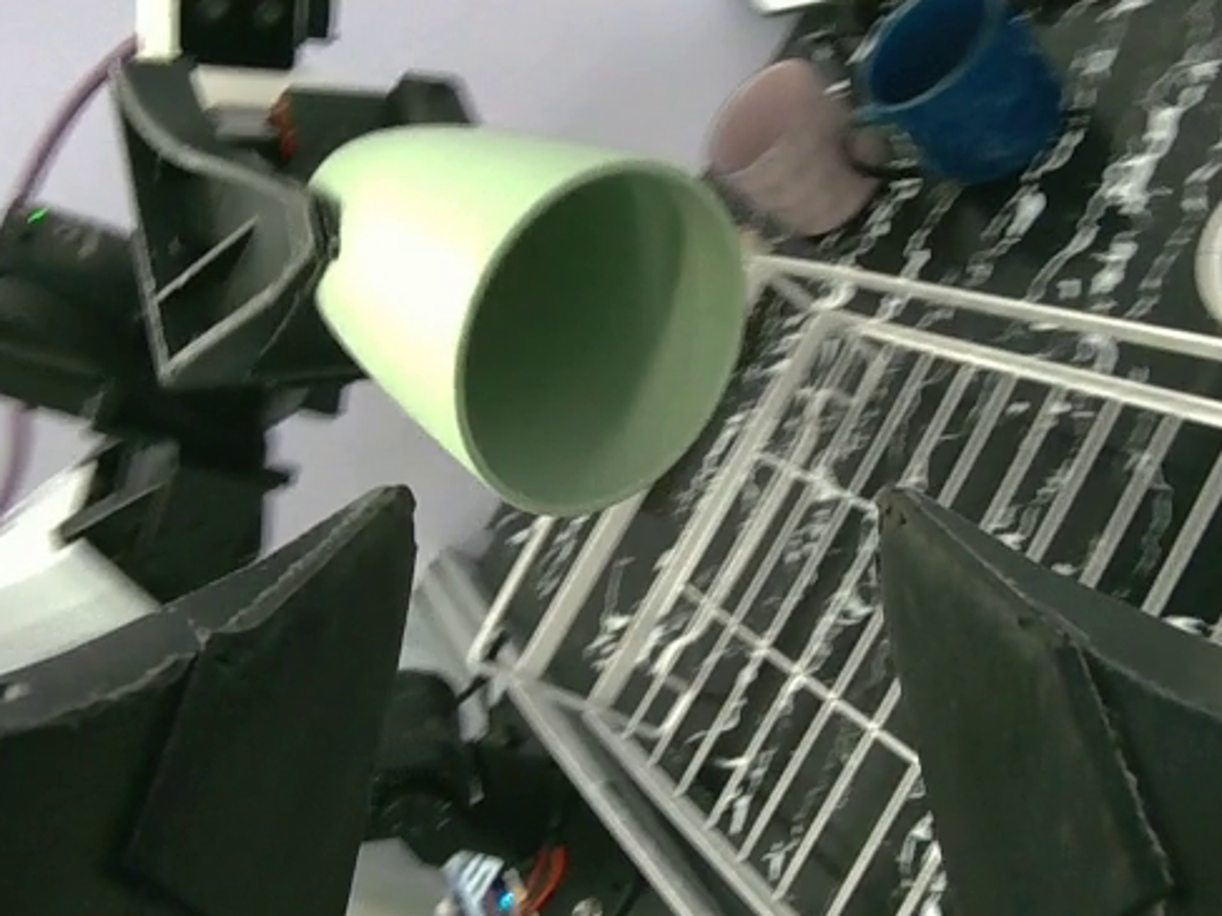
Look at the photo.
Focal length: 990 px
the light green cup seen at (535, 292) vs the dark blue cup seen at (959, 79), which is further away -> The farther one is the dark blue cup.
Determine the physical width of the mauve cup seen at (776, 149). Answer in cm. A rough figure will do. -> That'd be about 9 centimeters.
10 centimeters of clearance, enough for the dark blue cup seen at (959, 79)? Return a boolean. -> true
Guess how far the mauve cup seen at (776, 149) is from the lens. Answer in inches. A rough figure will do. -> Depth: 24 inches.
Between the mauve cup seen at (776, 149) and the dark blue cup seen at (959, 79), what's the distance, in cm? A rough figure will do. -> roughly 13 centimeters
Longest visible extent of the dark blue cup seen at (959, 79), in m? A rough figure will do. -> Best guess, 0.12 meters.
